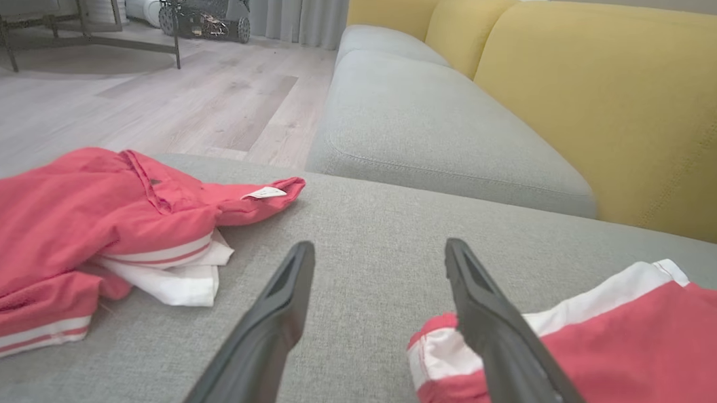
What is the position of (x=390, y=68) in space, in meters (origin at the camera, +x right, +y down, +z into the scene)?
(0.103, -0.427, 1.085)

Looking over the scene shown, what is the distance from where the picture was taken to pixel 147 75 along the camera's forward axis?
1801 mm

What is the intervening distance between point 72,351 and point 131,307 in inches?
1.42

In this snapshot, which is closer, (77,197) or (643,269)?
(77,197)

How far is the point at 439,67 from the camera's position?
135.9cm

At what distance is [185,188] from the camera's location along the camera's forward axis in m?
0.261

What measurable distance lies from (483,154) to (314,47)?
129.63 inches

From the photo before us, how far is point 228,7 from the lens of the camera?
2.944 metres

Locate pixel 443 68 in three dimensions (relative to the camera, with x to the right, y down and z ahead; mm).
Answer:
(343, -536, 1349)

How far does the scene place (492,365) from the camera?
70mm

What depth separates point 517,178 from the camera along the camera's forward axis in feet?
1.927

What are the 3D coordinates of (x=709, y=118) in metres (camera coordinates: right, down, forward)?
(0.568, -0.137, 0.489)

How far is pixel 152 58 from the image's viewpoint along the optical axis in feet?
6.839

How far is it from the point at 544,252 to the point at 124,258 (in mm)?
354

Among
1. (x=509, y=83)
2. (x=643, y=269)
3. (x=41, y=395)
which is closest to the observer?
(x=41, y=395)

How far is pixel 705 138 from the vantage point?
19.46 inches

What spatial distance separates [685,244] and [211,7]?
3.400 metres

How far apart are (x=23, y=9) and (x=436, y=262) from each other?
8.935 feet

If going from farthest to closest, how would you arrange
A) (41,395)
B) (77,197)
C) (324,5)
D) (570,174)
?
(324,5) > (570,174) > (77,197) > (41,395)

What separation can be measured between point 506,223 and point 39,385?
39.4 centimetres

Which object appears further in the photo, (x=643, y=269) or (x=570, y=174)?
(x=570, y=174)

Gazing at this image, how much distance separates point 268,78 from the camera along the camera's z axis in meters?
2.176

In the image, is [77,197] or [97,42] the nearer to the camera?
[77,197]
